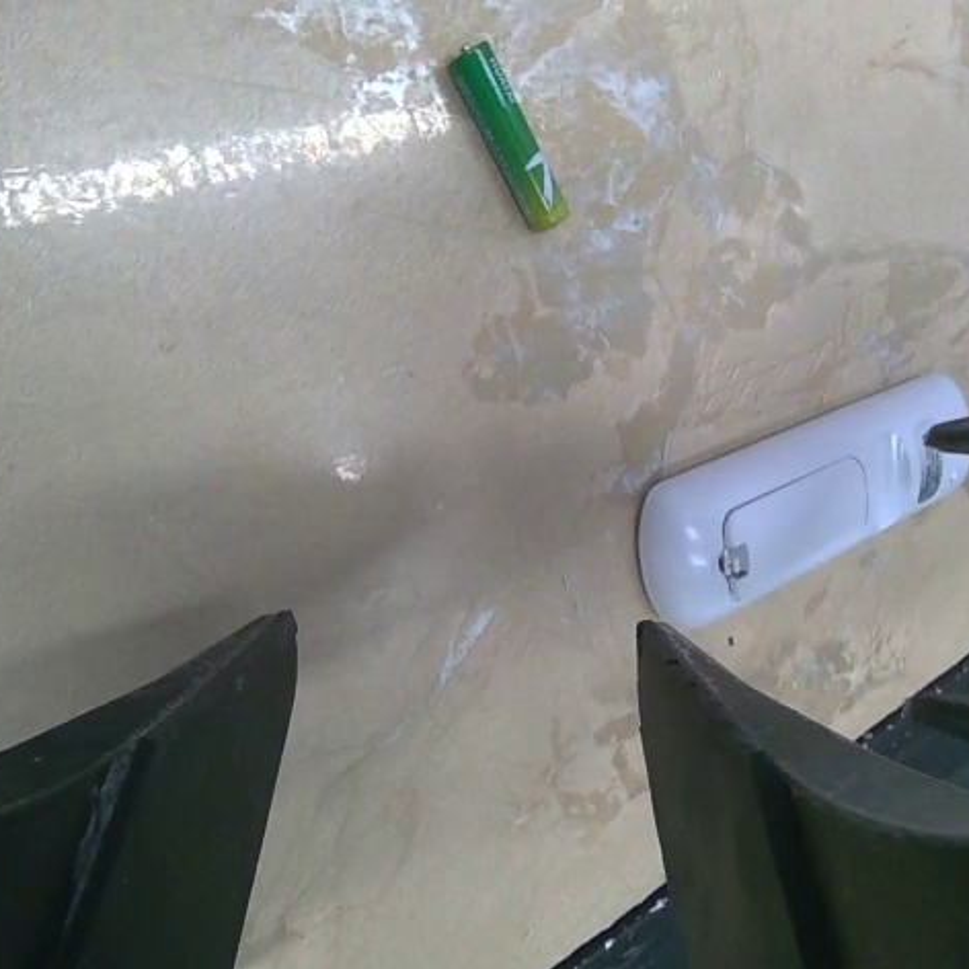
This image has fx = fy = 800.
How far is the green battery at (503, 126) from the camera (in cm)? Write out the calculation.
Physical span ≈ 4.3 cm
Edge pixels: (464, 48), (553, 226)
Span in pixels = √((553 − 464)² + (226 − 48)²) = 199 px
Distance from the camera = focal length × physical span / span in pixels = 800 × 4.3 / 199 = 17.3 cm
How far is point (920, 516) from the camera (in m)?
0.305
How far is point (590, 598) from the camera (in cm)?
23.0
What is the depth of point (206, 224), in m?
0.162
